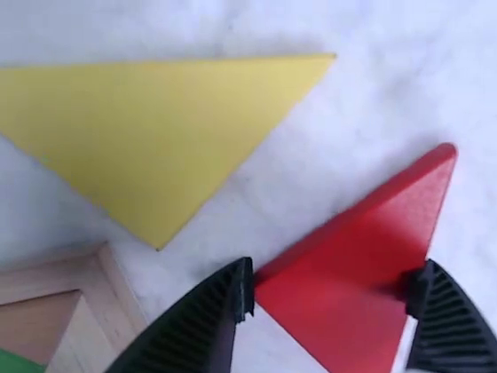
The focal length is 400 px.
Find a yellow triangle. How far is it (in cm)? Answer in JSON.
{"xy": [146, 137], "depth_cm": 10.3}
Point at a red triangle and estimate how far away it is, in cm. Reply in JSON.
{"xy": [318, 289], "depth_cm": 11.7}
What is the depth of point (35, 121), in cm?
10.2
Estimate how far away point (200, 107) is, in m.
0.100
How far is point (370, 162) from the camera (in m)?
0.108
